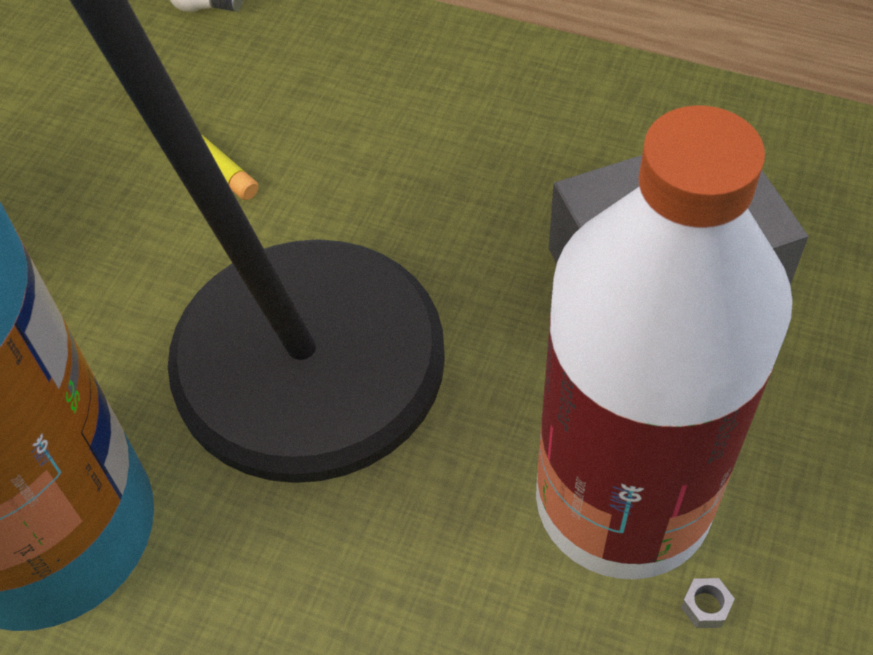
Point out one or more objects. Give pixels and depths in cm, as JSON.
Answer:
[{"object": "nut", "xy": [716, 592], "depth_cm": 43.3}]

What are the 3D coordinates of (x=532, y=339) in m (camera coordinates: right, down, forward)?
(0.041, 0.005, 0.503)

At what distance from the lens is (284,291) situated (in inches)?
16.98

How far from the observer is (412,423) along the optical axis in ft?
1.534

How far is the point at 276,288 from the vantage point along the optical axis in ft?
1.384

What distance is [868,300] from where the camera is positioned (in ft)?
1.668

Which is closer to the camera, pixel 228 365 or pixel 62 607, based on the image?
pixel 62 607

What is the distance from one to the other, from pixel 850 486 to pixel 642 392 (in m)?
0.174

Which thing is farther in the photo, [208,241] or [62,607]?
[208,241]

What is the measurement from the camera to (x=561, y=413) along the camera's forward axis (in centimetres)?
37.3

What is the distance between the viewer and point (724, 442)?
14.18 inches

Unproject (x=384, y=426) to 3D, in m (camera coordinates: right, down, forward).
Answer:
(-0.021, 0.039, 0.461)

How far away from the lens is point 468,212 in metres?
0.543

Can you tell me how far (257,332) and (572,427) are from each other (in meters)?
0.169

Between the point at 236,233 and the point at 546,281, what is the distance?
0.182 meters

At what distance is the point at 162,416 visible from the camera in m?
0.488

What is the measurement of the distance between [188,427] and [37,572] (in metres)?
0.090

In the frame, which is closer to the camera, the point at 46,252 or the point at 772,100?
the point at 46,252
